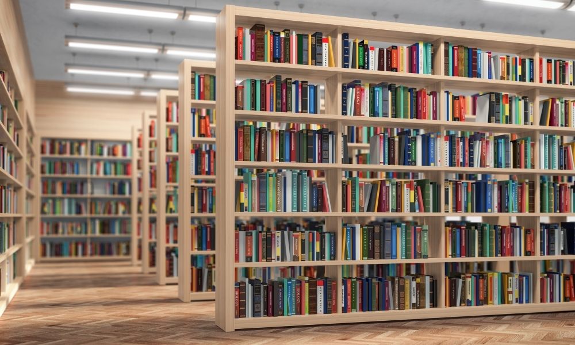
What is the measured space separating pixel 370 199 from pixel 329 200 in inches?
13.9

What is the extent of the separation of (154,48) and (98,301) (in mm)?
3457

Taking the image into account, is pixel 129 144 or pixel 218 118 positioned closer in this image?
pixel 218 118

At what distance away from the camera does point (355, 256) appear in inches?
215

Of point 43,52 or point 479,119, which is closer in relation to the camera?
point 479,119

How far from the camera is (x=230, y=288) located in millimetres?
5051

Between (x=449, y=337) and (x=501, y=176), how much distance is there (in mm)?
4211

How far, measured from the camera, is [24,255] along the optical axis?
8.92m

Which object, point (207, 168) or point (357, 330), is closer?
point (357, 330)

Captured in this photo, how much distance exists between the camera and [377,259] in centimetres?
553

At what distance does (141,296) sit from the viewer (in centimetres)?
738

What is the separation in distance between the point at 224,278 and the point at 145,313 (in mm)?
1460

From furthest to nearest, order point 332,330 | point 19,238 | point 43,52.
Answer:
point 43,52, point 19,238, point 332,330

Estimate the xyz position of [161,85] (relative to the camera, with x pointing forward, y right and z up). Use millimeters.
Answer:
(12812, -2457, 1692)

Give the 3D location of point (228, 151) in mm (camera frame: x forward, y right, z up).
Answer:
(5062, -455, 162)

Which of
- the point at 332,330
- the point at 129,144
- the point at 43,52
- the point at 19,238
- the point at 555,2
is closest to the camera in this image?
the point at 332,330

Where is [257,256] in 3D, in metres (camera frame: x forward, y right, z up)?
(5.22, -0.24, -0.67)

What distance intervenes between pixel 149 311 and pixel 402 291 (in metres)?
2.40

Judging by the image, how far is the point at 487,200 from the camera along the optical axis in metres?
5.86

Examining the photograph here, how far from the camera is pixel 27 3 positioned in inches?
313

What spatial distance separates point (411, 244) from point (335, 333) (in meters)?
1.11

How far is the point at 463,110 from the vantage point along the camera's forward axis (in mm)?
5906

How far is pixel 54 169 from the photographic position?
42.0ft
